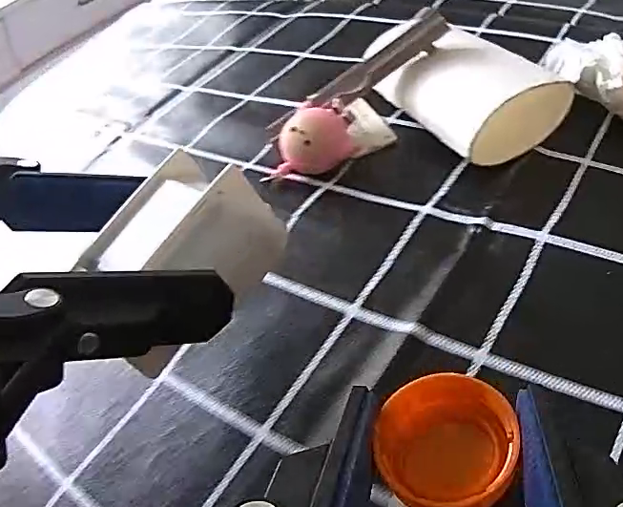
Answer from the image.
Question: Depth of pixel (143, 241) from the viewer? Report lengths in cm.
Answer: I'd estimate 15 cm.

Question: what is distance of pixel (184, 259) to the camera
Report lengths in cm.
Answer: It's about 15 cm away.

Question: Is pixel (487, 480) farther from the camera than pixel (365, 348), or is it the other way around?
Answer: It would be pixel (365, 348).

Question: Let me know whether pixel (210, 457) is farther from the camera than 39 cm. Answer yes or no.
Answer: No.

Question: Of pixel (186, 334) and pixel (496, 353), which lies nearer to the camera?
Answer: Pixel (186, 334), I think.

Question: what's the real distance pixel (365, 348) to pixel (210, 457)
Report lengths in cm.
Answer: Around 6 cm, point to point.

